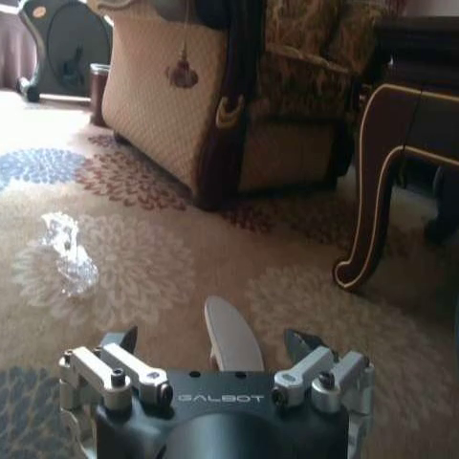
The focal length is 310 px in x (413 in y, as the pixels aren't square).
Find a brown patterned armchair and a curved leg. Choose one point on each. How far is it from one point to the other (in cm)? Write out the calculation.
Brown patterned armchair: at (243, 110), depth: about 105.7 cm
Curved leg: at (389, 110), depth: about 73.9 cm
Difference in the image plane: about 31.6 cm
Depth difference = 105.7 - 73.9 = 31.8 cm
Straight-line distance = sqrt(difference in the image plane^2 + depth difference^2) = sqrt(31.6^2 + 31.8^2) = 44.8 cm
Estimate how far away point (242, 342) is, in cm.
58.3
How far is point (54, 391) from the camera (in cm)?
47.8
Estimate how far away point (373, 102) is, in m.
0.760
